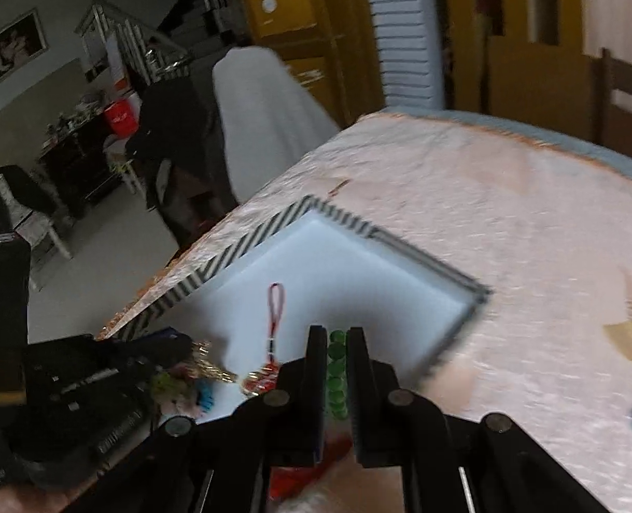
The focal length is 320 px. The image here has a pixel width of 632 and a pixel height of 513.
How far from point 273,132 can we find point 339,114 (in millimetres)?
408

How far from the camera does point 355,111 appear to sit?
3.626 ft

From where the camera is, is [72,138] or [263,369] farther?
[72,138]

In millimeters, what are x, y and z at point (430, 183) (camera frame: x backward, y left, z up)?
(-388, -148, 95)

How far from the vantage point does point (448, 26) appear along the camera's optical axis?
83.0cm

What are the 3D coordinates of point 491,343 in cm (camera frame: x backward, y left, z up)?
(-22.0, -14.0, -7.1)

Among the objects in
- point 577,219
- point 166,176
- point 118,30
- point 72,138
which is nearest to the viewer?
point 577,219

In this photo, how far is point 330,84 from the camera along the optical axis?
3.422 ft

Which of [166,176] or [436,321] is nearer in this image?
[436,321]

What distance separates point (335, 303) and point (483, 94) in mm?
945

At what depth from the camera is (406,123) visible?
1.758ft

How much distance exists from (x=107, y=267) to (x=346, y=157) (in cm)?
209.7

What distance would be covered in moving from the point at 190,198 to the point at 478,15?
1.135 metres

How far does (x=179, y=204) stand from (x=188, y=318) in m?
0.846

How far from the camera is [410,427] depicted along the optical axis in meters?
0.066

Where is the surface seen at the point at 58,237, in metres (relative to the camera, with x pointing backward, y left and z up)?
(-2.102, 2.263, 0.161)

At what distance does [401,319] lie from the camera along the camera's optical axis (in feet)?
0.840

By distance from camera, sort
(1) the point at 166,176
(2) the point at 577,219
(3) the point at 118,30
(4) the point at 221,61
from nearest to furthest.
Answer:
(2) the point at 577,219 < (4) the point at 221,61 < (1) the point at 166,176 < (3) the point at 118,30

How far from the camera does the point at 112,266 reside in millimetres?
1894

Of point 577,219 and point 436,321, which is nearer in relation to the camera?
point 436,321

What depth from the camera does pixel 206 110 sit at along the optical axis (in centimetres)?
81.0

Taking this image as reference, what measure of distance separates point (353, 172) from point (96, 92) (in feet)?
12.984

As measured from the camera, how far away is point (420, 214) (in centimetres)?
34.9
